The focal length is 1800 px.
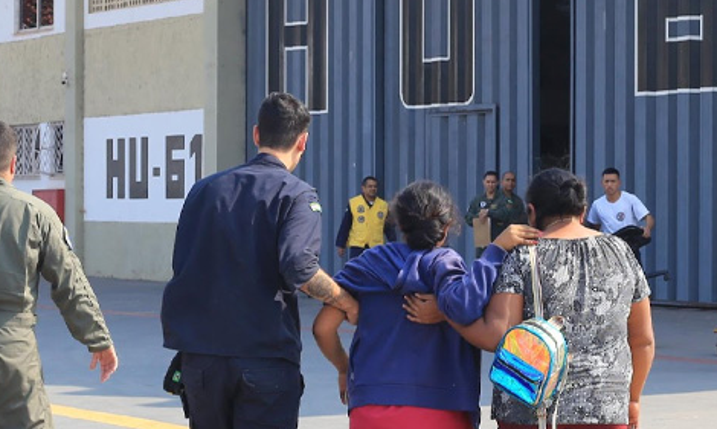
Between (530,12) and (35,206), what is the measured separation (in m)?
17.0

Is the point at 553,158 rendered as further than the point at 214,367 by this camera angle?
Yes

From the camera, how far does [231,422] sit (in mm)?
5931

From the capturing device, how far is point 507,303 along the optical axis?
562 cm

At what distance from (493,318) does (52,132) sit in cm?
2820

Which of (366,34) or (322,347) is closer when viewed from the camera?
(322,347)

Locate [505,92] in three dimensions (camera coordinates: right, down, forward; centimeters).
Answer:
(193, -160, 2363)

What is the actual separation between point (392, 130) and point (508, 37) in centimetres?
292

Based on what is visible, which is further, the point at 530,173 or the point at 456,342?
the point at 530,173

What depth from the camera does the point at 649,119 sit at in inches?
857

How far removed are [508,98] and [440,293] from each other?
18.1 metres

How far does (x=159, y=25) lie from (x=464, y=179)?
26.7 feet

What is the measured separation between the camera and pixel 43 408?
22.0ft

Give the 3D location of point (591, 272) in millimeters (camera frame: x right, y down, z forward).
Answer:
(740, 184, 5709)

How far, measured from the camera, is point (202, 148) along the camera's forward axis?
29.0 m

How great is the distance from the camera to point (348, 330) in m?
18.1

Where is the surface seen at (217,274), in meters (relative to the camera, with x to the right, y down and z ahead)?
(-0.46, 0.19, 5.89)

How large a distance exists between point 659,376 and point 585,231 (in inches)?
330

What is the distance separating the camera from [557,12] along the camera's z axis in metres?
26.3

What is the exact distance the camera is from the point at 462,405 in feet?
18.7

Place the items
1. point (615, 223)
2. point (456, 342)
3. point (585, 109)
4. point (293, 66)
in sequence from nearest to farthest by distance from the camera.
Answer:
point (456, 342)
point (615, 223)
point (585, 109)
point (293, 66)

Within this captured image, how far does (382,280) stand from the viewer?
569cm

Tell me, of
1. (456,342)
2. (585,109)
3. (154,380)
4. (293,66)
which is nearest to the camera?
(456,342)
